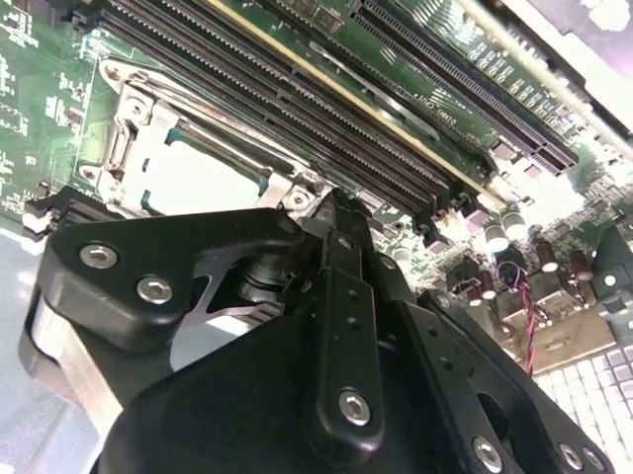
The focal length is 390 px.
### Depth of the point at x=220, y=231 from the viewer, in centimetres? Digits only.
9.5

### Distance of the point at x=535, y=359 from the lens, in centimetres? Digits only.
17.6

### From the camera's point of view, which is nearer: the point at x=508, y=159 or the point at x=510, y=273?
point at x=508, y=159

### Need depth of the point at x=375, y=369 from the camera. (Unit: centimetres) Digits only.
7.1

